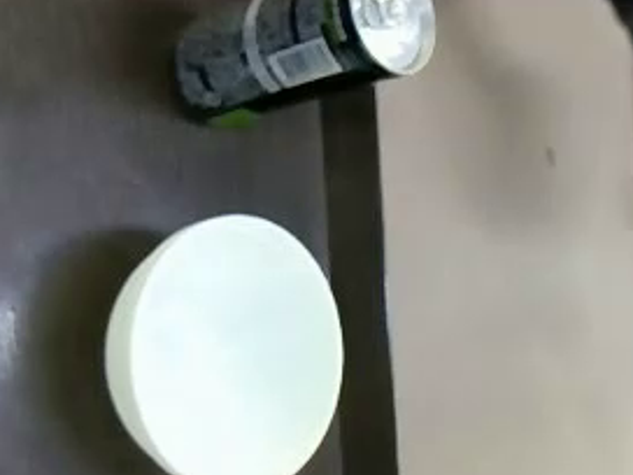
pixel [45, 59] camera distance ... 14 in
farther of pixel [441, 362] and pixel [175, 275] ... pixel [441, 362]
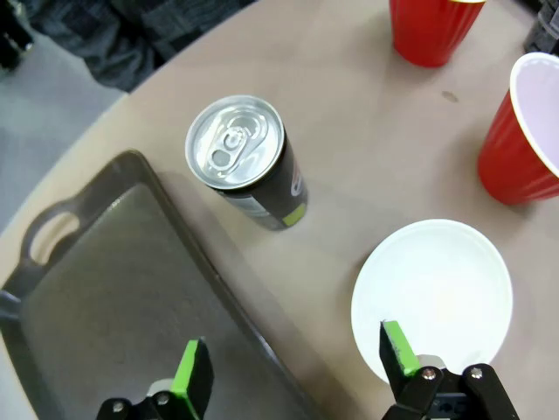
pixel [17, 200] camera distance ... 50 in
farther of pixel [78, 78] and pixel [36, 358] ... pixel [78, 78]
